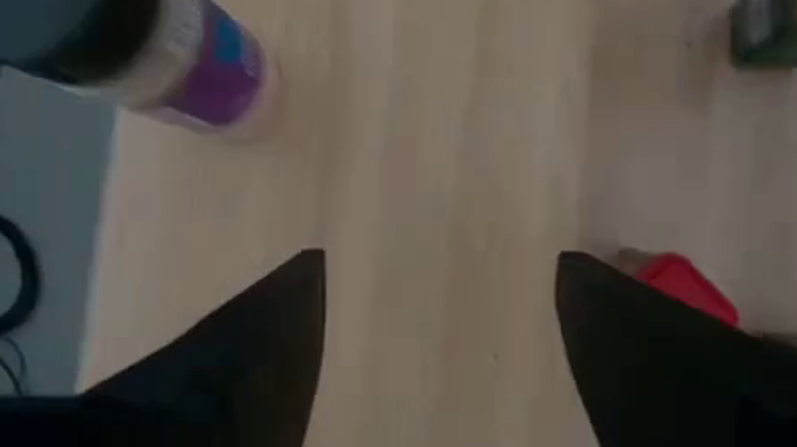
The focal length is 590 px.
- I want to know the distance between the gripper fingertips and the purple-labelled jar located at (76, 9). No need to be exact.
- 104 millimetres
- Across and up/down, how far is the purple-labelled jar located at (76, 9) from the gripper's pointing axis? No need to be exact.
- 83 millimetres left / 46 millimetres up
